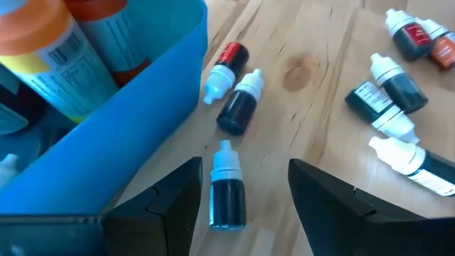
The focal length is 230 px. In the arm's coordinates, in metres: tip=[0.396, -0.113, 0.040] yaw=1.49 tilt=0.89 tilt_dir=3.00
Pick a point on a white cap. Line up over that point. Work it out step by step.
White cap: pixel (250, 85)
Going straight down, the gripper lands at: (245, 180)
Gap right in the image ~ 0.004 m
Gap up in the image ~ 0.059 m
Image right, in the arm's axes = (cos(yaw), sin(yaw)) = (cos(1.49), sin(1.49)) = (0.081, 0.997)
Image up, in the arm's axes = (-sin(yaw), cos(yaw)) = (-0.997, 0.081)
Move = gap right * image right + gap up * image up = 0.004 * (0.081, 0.997) + 0.059 * (-0.997, 0.081) = (-0.058, 0.009) m
Goal = tip + move = (0.396, -0.113) + (-0.058, 0.009) = (0.338, -0.104) m
Distance to move = sqrt((-0.058)**2 + 0.009**2) = 0.059 m
Lined up to begin with (within 0.02 m)? 0.059 >= 0.02, so no
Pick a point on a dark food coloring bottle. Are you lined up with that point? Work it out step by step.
Dark food coloring bottle: pixel (430, 170)
Going straight down, the gripper lands at: (245, 180)
Gap right in the image ~ 0.102 m
Gap up in the image ~ 0.005 m
Image right, in the arm's axes = (cos(yaw), sin(yaw)) = (cos(1.49), sin(1.49)) = (0.081, 0.997)
Image up, in the arm's axes = (-sin(yaw), cos(yaw)) = (-0.997, 0.081)
Move = gap right * image right + gap up * image up = 0.102 * (0.081, 0.997) + 0.005 * (-0.997, 0.081) = (0.003, 0.102) m
Goal = tip + move = (0.396, -0.113) + (0.003, 0.102) = (0.399, -0.011) m
Distance to move = sqrt(0.003**2 + 0.102**2) = 0.102 m
Lined up (within 0.02 m)? 0.102 >= 0.02, so no
